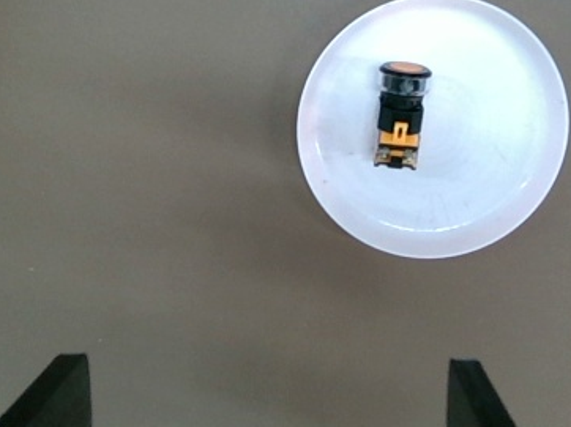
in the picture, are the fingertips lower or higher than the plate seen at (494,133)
lower
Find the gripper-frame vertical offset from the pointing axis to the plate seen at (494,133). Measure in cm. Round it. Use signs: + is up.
+4
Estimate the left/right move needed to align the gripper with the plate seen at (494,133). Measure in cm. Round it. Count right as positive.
+14
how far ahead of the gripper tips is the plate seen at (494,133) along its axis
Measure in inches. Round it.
11
